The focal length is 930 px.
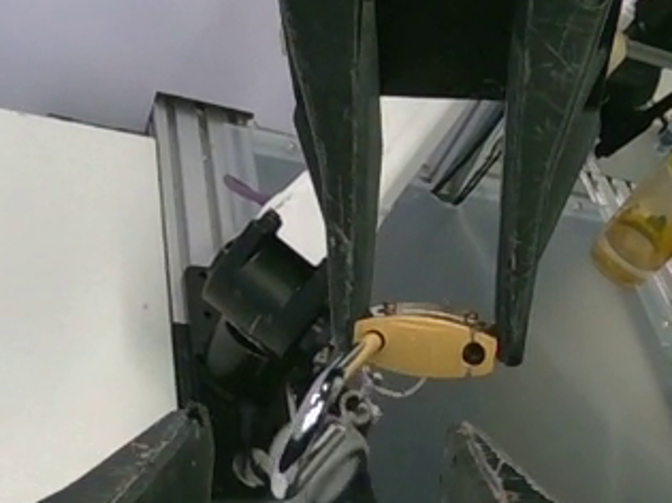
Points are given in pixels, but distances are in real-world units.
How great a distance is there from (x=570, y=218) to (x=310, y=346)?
1.681ft

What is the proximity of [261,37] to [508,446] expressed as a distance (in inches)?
16.32

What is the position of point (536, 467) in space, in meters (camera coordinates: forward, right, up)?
(0.743, 0.165, -0.178)

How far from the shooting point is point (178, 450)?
123 mm

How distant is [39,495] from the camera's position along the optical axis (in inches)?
22.02

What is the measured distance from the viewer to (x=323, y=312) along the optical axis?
577 mm

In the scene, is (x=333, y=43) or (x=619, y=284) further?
(x=619, y=284)

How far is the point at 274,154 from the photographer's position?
87.3 centimetres

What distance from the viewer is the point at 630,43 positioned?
141.4 centimetres

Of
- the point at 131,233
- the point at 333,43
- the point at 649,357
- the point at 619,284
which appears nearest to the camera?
the point at 333,43

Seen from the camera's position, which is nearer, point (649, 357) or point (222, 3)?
point (222, 3)

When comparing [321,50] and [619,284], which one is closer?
[321,50]

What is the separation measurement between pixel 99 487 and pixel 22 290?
58.6cm

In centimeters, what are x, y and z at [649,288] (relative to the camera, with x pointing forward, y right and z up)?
(97.7, 33.5, -4.0)

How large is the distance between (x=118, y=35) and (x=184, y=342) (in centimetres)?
29.0

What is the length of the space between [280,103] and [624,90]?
905 millimetres

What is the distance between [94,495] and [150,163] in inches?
28.35

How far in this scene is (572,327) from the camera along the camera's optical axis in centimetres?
88.8

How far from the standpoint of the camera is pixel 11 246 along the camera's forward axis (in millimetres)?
683

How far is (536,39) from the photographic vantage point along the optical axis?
18.2 cm

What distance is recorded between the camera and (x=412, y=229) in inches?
35.12

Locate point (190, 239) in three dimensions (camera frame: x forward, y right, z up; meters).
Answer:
(0.758, -0.117, 0.008)

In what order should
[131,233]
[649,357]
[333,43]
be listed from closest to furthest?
1. [333,43]
2. [131,233]
3. [649,357]
